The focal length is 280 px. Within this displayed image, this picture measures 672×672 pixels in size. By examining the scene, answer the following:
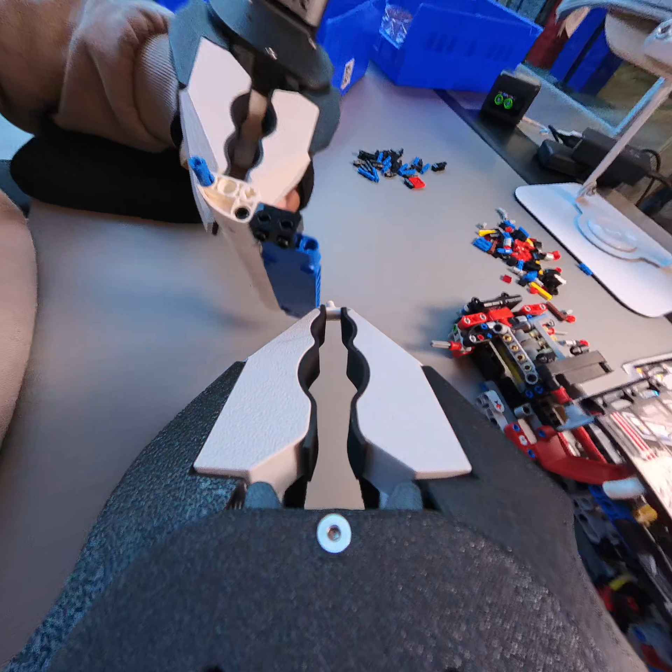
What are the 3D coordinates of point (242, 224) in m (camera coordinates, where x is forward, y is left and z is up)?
(0.098, 0.032, 0.039)

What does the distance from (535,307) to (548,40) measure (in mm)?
5489

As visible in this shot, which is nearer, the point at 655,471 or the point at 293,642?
the point at 293,642

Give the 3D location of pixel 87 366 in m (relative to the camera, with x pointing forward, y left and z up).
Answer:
(0.177, 0.156, -0.019)

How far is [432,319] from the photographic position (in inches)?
9.78

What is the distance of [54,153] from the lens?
0.240m

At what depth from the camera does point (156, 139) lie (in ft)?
0.783

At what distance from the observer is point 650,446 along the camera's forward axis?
138mm

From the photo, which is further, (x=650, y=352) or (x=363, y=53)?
(x=363, y=53)

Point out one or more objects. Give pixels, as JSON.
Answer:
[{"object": "tiny white peg", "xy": [331, 305]}]

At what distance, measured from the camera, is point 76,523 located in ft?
0.455

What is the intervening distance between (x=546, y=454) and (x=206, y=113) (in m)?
0.262

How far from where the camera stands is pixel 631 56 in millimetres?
275

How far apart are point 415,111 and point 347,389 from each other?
0.520m

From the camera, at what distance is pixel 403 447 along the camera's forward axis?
0.224 feet

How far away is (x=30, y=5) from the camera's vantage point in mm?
194

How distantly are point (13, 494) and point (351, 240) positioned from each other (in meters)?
0.287

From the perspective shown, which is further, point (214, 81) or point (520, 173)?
point (520, 173)
